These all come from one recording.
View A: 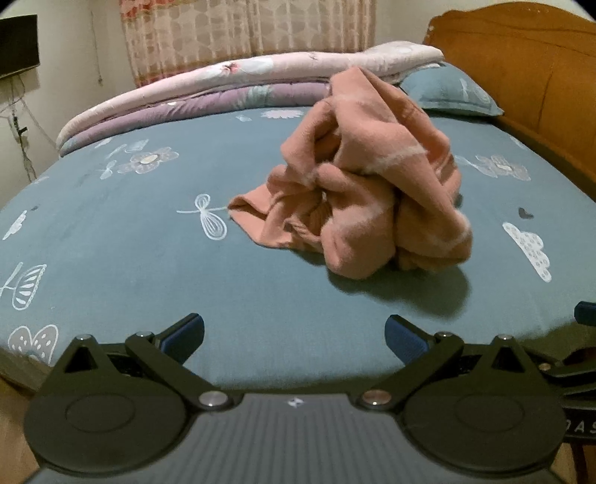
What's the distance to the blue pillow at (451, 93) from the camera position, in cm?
79.1 cm

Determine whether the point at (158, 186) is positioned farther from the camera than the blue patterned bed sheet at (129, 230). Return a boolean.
true

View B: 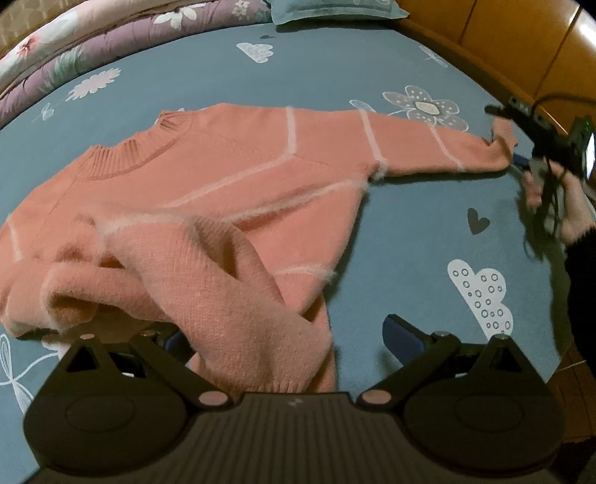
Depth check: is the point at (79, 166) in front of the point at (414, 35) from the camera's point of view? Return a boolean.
true

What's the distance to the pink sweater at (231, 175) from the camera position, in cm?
27.7 cm

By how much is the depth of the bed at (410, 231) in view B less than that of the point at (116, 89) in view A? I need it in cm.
166.3 cm

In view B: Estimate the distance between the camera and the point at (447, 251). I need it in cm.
25.9 cm

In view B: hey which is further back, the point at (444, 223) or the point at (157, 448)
the point at (444, 223)

